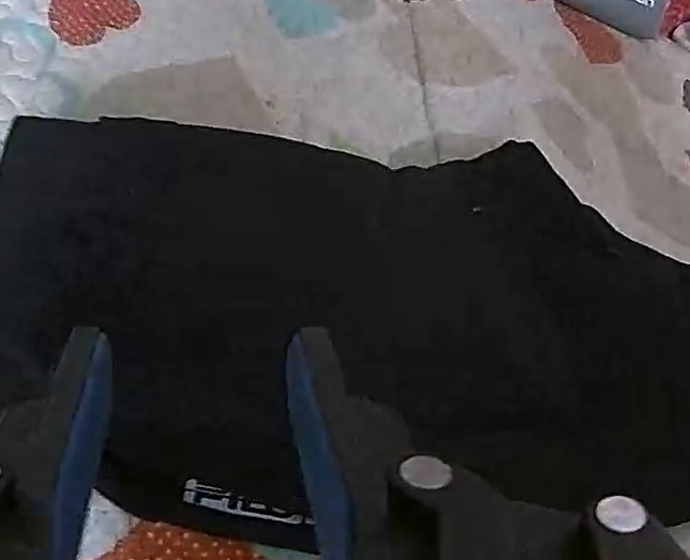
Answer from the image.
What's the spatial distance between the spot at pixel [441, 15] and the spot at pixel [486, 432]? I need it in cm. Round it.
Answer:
33 cm
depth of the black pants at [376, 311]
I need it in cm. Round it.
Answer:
28 cm
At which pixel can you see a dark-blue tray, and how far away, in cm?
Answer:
I don't see the dark-blue tray anywhere in the frame.
